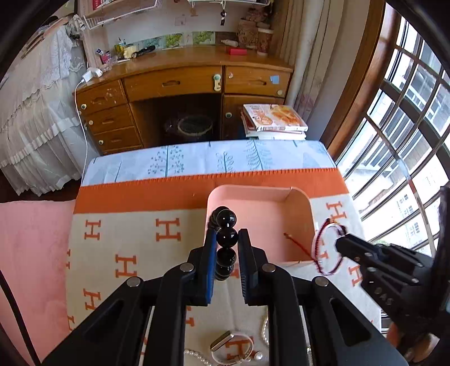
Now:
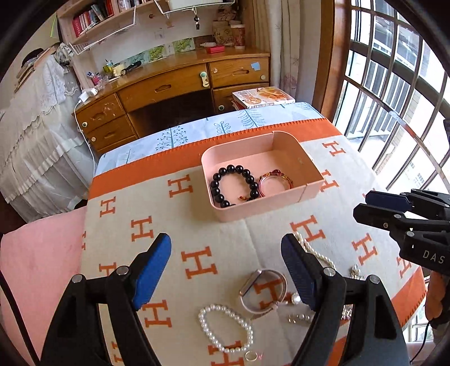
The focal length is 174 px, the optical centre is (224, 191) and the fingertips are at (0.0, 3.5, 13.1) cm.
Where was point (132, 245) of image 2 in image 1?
[115, 281]
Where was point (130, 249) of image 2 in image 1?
[114, 284]
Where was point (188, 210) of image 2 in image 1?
[174, 260]
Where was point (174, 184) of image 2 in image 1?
[162, 226]
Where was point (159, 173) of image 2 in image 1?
[148, 206]
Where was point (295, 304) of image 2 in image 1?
[256, 360]
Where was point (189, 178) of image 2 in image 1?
[178, 223]
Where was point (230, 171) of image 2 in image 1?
[224, 226]
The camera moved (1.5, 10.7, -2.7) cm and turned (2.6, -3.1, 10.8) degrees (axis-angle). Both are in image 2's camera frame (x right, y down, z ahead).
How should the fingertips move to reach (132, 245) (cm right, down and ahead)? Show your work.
In image 1: (115, 281)
Lens distortion: too large to triangulate
Estimated depth ≈ 26.0 cm
Right of the camera ≈ -16.0 cm
Down from the camera ≈ 9.4 cm
From the fingertips = (right, down, depth) − fingertips = (-16.0, 9.4, 26.0) − (0.0, 3.5, 13.1) = (-16.0, 5.9, 12.9) cm
Between the fingers? no
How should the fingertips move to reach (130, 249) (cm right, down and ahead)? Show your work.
In image 1: (114, 284)
Lens distortion: too large to triangulate
Estimated depth ≈ 25.6 cm
Right of the camera ≈ -16.0 cm
Down from the camera ≈ 9.9 cm
From the fingertips = (right, down, depth) − fingertips = (-16.0, 9.9, 25.6) − (0.0, 3.5, 13.1) = (-16.0, 6.4, 12.5) cm
Between the fingers? no
